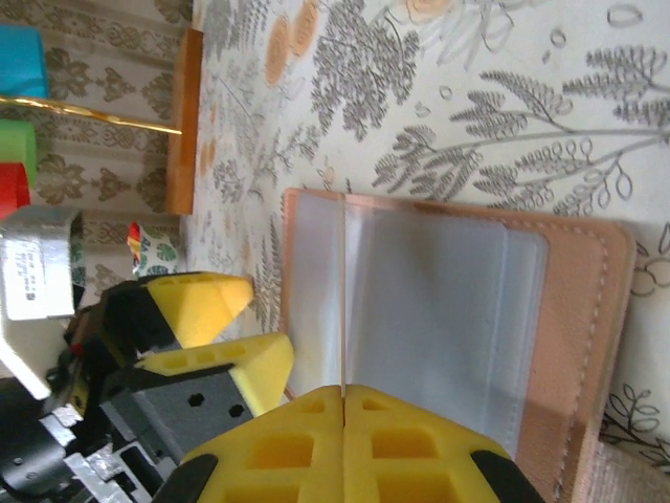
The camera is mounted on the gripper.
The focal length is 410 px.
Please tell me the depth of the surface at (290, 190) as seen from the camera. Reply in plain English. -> That's 21.7cm.
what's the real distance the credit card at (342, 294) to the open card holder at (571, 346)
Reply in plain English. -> It comes to 8.6cm.
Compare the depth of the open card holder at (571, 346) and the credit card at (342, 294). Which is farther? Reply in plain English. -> My answer is the credit card.
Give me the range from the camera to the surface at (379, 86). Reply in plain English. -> 15.0cm.
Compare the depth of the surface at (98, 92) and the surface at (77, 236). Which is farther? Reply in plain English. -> The surface at (98, 92) is farther.
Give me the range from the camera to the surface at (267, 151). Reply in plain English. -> It's about 25.5cm away.
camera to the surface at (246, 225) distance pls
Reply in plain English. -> 28.8cm or so.
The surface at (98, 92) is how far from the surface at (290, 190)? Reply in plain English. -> Close to 51.3cm.
